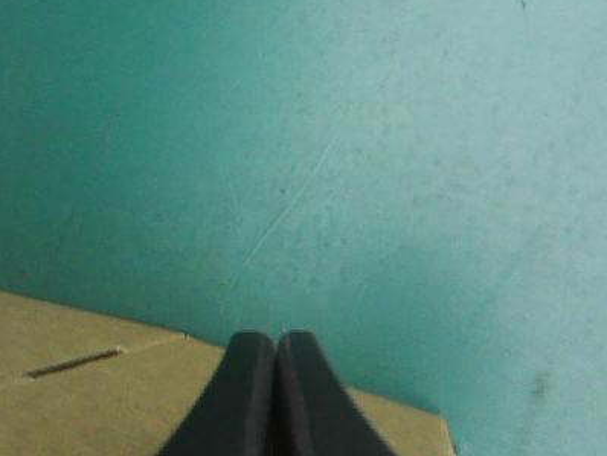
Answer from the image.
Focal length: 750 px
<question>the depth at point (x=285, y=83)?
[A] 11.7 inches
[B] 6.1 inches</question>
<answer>A</answer>
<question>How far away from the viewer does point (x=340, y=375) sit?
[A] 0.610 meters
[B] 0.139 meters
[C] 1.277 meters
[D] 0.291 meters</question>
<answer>D</answer>
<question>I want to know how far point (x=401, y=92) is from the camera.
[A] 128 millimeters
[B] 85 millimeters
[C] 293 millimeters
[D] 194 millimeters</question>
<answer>C</answer>
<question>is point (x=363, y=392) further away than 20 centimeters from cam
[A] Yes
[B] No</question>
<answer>A</answer>
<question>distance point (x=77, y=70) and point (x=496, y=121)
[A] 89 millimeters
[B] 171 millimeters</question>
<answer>B</answer>
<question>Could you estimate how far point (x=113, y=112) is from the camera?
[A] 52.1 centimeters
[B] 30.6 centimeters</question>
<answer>B</answer>
